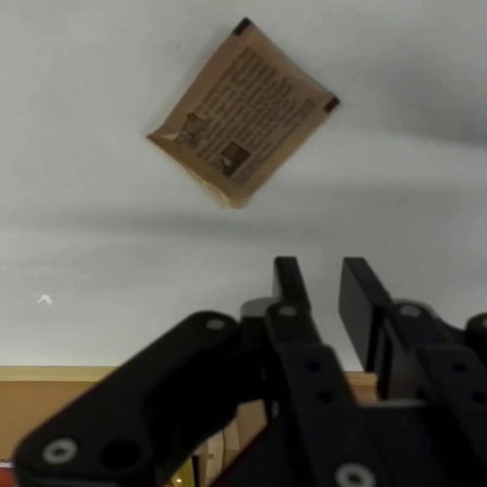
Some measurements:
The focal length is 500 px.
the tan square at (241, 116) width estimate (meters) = 0.06
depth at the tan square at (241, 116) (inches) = 8
